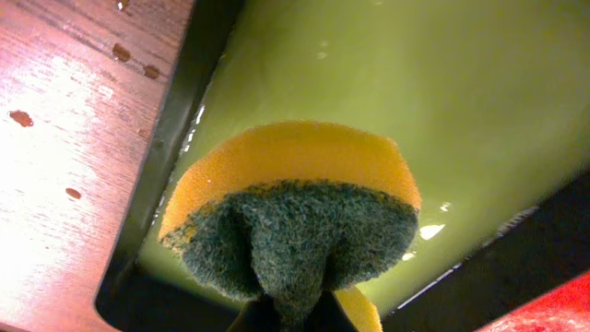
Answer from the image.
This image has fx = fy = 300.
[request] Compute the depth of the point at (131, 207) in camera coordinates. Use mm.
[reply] Depth: 133 mm.
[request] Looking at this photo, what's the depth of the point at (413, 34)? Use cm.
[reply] The depth is 11.8 cm.
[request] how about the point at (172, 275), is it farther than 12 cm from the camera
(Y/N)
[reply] Y.
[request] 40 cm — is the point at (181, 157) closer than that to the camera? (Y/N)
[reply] Y.
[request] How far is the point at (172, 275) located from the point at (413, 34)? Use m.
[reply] It's about 0.205 m.
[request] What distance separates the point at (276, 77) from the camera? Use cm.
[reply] About 13.2 cm from the camera.
